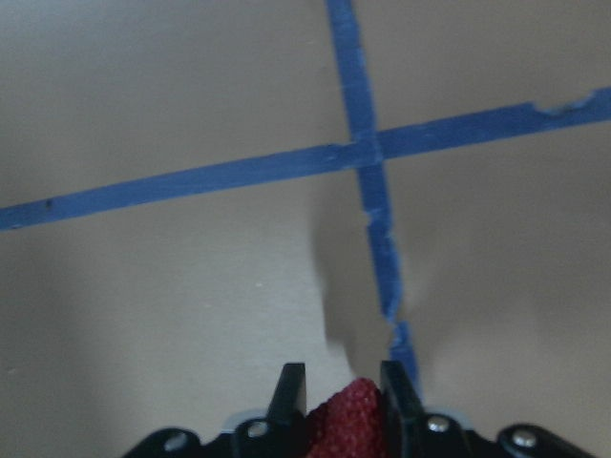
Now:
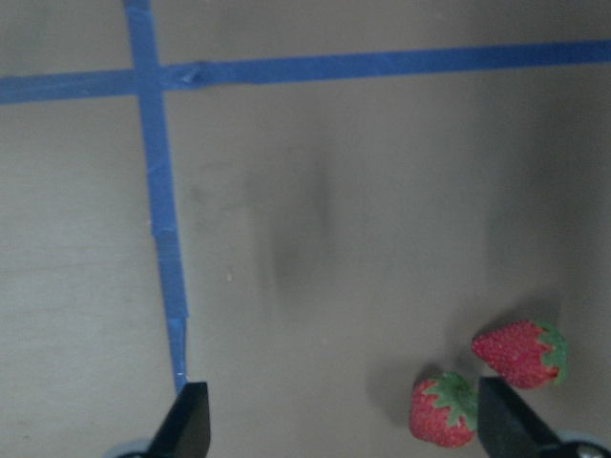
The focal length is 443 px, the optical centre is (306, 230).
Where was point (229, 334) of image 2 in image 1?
out of view
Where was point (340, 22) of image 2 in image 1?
out of view
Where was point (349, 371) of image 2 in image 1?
out of view
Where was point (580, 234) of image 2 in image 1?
out of view
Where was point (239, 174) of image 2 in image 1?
out of view
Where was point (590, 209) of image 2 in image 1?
out of view
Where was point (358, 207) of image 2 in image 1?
out of view
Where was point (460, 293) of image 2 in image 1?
out of view
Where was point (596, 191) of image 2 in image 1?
out of view
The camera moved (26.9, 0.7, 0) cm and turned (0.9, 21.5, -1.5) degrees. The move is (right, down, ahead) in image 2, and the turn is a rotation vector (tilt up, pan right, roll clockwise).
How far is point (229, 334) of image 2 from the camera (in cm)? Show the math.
Match in image 1: out of view, so can't triangulate
Depth ≈ 20.1 cm
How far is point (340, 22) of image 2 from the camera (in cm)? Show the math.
Match in image 1: out of view, so can't triangulate
Depth ≈ 18.2 cm
